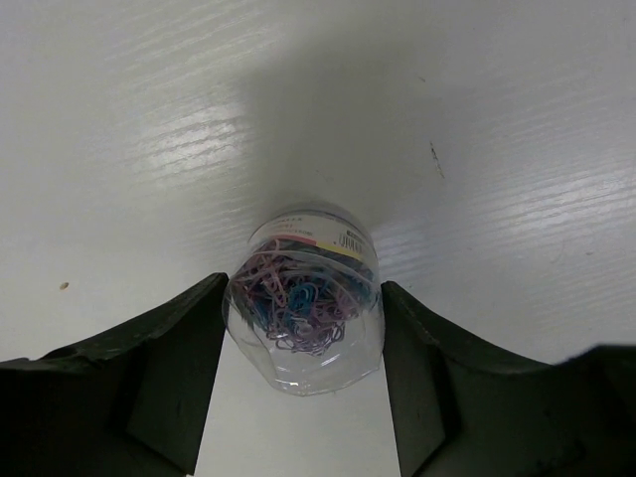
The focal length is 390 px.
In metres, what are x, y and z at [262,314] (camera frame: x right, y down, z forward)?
(-0.019, 0.025, 0.133)

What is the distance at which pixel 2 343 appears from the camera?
20.4 centimetres

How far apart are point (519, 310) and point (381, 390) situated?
0.271 ft

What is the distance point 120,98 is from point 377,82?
3.89 inches

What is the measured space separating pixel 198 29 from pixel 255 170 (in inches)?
2.15

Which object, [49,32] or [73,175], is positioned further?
[73,175]

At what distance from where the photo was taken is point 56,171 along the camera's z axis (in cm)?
16.3

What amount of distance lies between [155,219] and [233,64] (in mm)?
74

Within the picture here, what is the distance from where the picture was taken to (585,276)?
0.589 feet

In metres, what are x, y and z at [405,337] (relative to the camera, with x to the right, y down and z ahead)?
(0.023, 0.025, 0.104)

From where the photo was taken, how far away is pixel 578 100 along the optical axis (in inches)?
5.79

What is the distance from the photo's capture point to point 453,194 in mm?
164

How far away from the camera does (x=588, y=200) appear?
0.164 meters

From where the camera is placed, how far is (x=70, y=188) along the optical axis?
166 millimetres

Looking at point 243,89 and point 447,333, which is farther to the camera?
point 243,89

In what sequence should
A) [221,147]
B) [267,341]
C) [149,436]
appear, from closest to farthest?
1. [149,436]
2. [267,341]
3. [221,147]

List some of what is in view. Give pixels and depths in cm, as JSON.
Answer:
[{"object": "paper-clip tub", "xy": [303, 308], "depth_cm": 13.0}]

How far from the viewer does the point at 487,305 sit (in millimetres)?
187
